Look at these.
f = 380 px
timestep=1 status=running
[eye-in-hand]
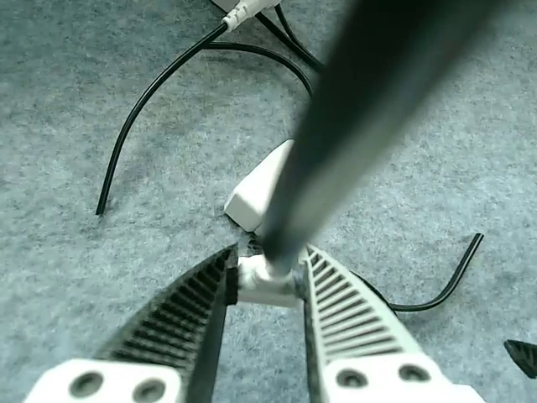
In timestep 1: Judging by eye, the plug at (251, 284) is 0.126 meters from the camera.
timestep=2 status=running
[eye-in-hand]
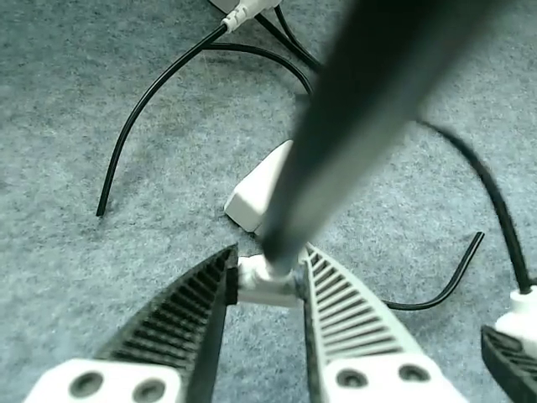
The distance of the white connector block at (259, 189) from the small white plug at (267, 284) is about 0.071 meters.
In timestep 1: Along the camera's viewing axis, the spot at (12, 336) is 0.157 meters out.
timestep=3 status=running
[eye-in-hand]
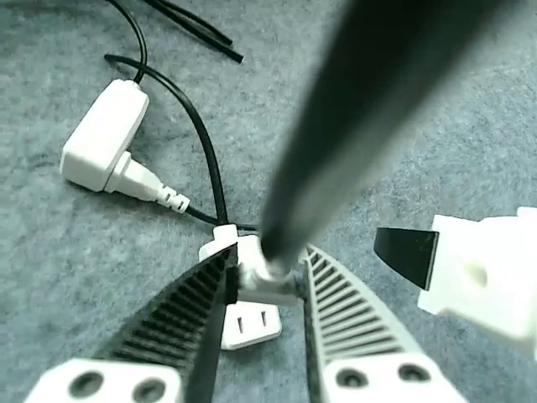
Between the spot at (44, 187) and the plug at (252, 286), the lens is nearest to the plug at (252, 286).
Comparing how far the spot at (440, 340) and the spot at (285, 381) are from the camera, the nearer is the spot at (285, 381).
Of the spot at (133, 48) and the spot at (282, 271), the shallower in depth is the spot at (282, 271).
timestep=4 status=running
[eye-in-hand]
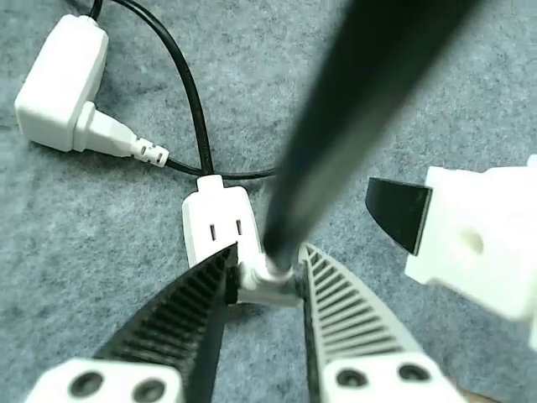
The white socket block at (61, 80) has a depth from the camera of 0.147 meters.
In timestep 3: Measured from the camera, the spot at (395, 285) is 0.230 meters away.
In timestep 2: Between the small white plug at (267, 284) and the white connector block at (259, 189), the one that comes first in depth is the small white plug.
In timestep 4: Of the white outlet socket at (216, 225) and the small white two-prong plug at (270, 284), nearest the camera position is the small white two-prong plug.
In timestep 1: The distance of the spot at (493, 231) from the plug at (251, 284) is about 0.201 meters.
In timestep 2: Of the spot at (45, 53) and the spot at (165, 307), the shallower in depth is the spot at (165, 307).
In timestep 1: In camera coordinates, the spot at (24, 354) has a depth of 0.156 meters.
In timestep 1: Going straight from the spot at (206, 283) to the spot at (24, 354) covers 0.103 meters.
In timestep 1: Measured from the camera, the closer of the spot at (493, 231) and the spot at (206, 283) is the spot at (206, 283).
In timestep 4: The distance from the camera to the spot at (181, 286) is 0.104 meters.
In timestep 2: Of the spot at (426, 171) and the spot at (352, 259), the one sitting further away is the spot at (426, 171).
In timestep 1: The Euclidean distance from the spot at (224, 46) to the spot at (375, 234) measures 0.151 meters.
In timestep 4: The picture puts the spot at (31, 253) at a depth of 0.154 meters.
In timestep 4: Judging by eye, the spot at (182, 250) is 0.175 meters from the camera.
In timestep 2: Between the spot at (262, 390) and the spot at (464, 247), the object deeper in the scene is the spot at (464, 247).
